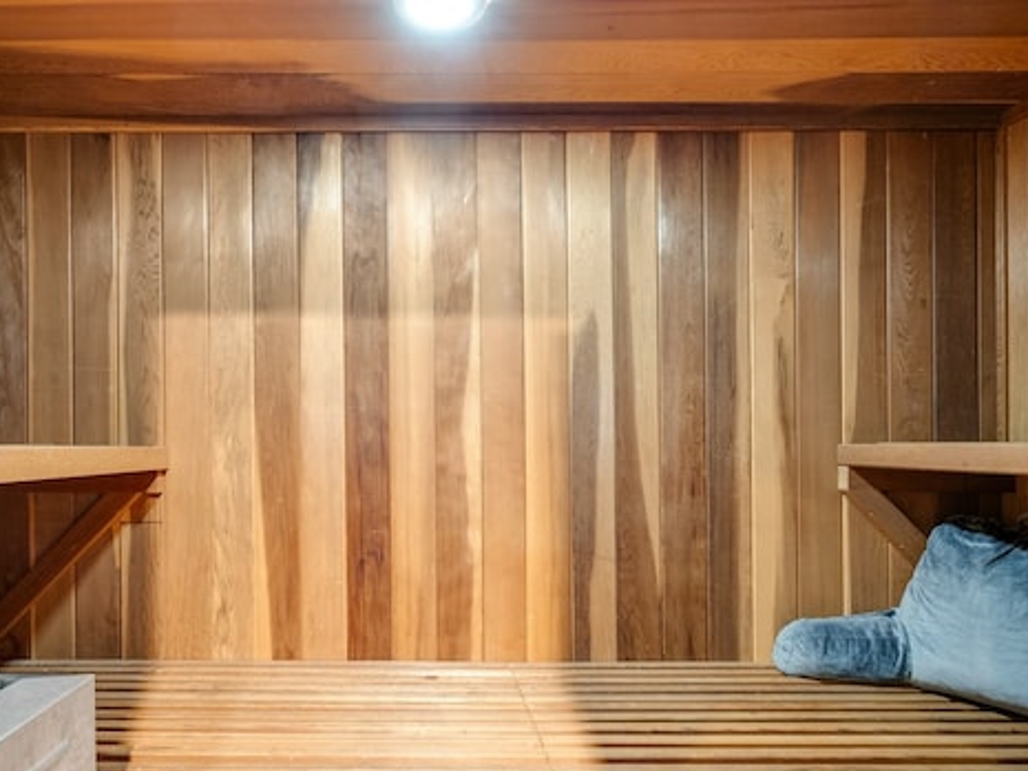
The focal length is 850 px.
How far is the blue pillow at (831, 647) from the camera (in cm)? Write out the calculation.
Edge pixels: (772, 647), (906, 647)
True size ≈ 26.1 cm
Apparent size = 906 - 772 = 134 px
Distance = focal length · true size / apparent size = 850 · 26.1 / 134 = 165.6 cm
